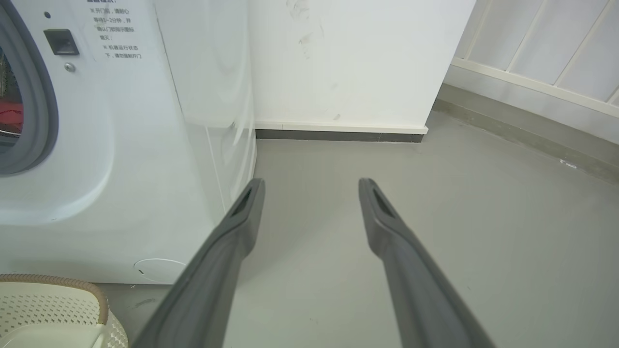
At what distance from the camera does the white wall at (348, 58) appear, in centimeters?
77.4 centimeters
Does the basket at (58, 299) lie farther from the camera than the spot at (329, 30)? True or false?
False
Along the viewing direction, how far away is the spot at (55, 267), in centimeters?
41.4 centimeters
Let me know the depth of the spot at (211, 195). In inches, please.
13.3 inches
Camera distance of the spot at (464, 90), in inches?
53.6 inches
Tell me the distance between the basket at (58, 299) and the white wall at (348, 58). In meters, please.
0.899 meters
